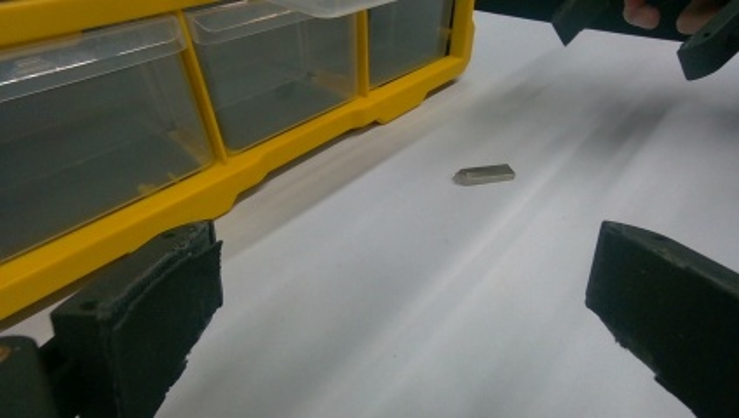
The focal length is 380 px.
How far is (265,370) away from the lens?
15.8 cm

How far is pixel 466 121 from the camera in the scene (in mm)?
315

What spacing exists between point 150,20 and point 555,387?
0.743ft

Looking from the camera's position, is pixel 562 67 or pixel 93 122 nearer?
pixel 93 122

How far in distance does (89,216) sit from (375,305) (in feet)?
0.477

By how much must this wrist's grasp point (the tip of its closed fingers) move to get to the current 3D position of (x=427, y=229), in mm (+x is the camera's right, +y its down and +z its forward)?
(24, 4, 107)

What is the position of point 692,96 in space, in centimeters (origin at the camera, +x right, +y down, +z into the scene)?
(28.9, -10.1, 33.6)

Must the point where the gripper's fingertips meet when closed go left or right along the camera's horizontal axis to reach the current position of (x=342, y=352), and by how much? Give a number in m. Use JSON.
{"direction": "left", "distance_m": 0.021}

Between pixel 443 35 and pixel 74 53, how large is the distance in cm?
28.4

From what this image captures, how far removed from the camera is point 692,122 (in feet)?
0.990

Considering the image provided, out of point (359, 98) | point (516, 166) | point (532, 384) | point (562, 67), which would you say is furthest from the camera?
point (562, 67)

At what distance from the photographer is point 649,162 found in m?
0.263

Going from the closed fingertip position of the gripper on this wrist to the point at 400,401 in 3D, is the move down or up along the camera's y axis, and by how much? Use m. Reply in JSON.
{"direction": "down", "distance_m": 0.068}

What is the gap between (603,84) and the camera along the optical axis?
36.2 centimetres

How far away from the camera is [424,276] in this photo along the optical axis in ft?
0.637

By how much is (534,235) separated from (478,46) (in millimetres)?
315

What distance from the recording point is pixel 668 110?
319 millimetres

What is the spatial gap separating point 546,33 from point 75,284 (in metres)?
0.535

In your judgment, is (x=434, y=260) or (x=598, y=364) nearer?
(x=598, y=364)

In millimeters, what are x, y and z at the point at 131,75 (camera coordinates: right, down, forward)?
(-106, -59, 167)

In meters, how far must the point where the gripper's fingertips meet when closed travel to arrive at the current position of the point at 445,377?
0.077

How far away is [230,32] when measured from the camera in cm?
18.1

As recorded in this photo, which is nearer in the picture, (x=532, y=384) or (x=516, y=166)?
(x=532, y=384)

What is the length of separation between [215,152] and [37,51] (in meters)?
0.088

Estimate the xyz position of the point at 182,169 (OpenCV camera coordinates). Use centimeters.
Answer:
(-10.3, -2.2, 20.7)

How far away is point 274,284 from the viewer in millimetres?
192

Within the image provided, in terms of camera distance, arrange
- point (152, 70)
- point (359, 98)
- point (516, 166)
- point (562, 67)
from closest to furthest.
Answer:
point (152, 70), point (516, 166), point (359, 98), point (562, 67)
